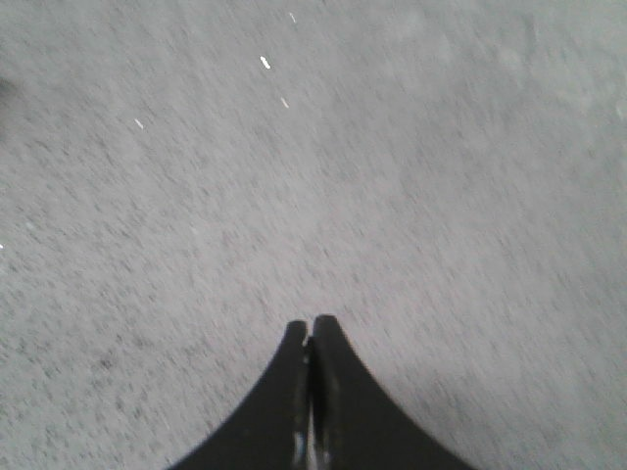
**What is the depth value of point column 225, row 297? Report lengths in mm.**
about 322 millimeters

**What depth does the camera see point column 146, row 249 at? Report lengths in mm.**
about 331 millimeters

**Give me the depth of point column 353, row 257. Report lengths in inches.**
about 13.9 inches

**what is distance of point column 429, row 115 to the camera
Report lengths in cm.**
about 44.2 centimeters

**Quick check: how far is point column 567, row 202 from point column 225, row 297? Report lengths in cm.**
about 29.6 centimeters

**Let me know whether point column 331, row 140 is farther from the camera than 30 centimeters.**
yep

